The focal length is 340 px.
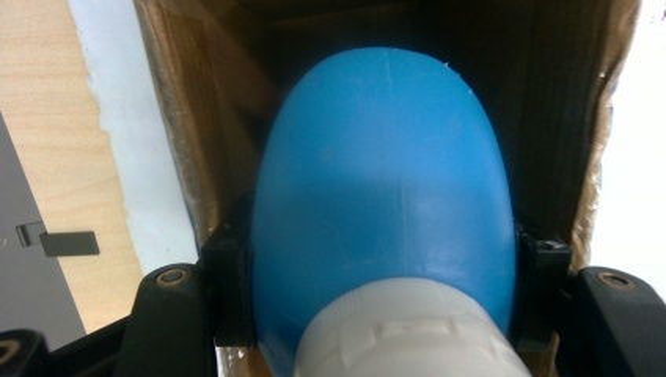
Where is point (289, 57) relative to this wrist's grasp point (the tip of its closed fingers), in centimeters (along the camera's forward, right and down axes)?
(11.2, -3.8, -9.5)

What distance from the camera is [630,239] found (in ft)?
0.882

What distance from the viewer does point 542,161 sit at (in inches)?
3.70

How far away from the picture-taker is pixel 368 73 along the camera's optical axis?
77 mm

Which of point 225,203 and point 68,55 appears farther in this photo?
point 68,55

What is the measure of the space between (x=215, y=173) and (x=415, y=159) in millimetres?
52

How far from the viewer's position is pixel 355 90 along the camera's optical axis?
2.95 inches

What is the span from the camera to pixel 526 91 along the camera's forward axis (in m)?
0.100

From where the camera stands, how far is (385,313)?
5.6 centimetres

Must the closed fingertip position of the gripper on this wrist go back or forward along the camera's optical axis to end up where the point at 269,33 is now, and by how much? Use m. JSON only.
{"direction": "forward", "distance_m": 0.103}

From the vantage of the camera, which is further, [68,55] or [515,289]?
[68,55]

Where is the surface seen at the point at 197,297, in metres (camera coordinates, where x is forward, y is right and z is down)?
(0.062, -0.025, 0.020)

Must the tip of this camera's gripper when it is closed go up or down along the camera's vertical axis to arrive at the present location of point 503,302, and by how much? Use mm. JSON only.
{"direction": "down", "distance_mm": 17}

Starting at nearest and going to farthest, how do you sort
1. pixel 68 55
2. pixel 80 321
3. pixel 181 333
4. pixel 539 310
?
pixel 181 333, pixel 539 310, pixel 68 55, pixel 80 321

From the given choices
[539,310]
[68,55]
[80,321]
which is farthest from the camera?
[80,321]

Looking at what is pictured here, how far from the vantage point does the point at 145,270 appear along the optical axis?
281mm

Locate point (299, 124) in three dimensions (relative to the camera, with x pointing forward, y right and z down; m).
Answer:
(0.076, -0.008, -0.014)

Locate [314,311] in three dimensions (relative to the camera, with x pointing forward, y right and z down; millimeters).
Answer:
(67, -4, 24)

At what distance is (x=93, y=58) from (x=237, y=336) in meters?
0.245

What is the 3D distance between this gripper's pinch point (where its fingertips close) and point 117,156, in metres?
0.223

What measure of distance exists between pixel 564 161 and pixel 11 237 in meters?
0.392

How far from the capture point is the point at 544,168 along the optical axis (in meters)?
0.094

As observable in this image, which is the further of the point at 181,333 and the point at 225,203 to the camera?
the point at 225,203

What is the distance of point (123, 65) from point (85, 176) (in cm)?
9.5

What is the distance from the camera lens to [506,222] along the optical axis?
0.074m

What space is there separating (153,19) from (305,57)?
167mm

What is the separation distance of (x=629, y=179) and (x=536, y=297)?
0.834 ft
